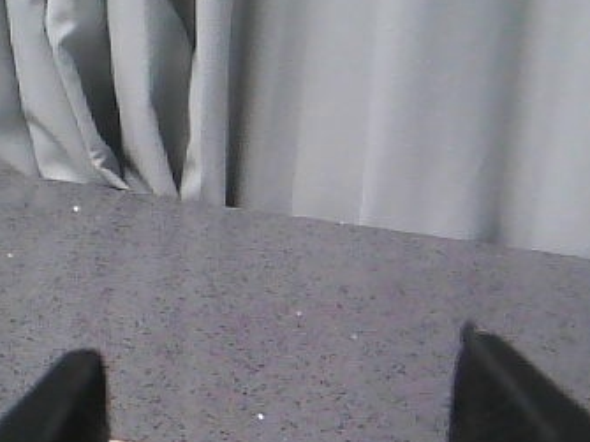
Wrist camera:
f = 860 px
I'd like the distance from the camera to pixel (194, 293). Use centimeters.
About 59.0 cm from the camera.
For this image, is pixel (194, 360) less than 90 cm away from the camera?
Yes
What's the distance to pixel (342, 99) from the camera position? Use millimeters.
It's roughly 685 mm from the lens.
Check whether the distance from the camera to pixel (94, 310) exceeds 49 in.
No
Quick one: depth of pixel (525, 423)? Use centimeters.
Depth: 9.1 cm.
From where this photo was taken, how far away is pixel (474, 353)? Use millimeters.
It's about 109 mm away.
